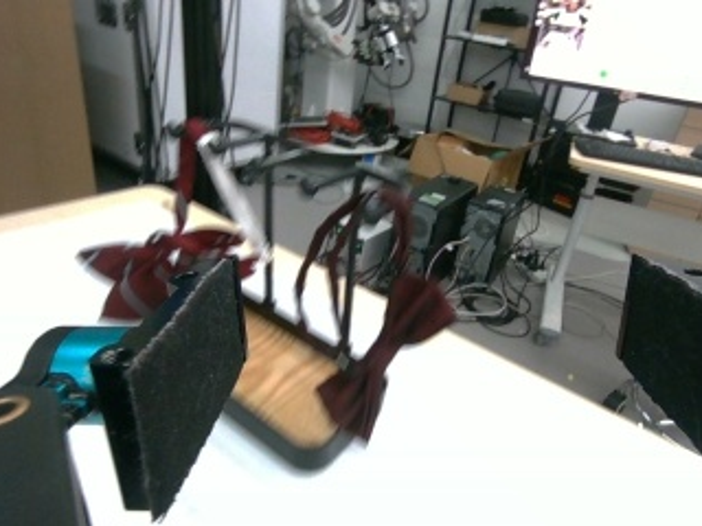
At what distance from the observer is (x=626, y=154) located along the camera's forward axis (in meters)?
1.278

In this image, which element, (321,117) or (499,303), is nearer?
(499,303)

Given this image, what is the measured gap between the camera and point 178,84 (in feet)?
4.888

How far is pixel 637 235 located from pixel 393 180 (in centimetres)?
171.1

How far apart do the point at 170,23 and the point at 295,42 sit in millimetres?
1636

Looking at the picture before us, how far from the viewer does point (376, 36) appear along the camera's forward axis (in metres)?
2.846

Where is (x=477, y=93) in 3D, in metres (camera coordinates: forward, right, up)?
(2.845, 0.769, 1.033)

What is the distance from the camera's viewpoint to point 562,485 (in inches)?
13.33

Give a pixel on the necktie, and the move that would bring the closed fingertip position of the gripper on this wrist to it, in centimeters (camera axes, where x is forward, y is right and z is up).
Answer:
[154,270], offset (30.9, -18.4, 0.0)

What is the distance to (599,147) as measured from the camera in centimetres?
131.0

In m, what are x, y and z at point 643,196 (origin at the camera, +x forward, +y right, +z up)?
(2.235, 1.435, 0.328)

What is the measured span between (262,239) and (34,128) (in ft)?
5.862

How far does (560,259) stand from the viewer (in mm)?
1782

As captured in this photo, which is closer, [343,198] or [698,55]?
[698,55]

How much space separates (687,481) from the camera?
13.95 inches

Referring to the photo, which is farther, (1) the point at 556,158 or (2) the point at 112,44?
(1) the point at 556,158

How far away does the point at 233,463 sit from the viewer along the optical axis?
1.087 ft

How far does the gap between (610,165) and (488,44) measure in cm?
189.5

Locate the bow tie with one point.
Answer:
[382, 351]
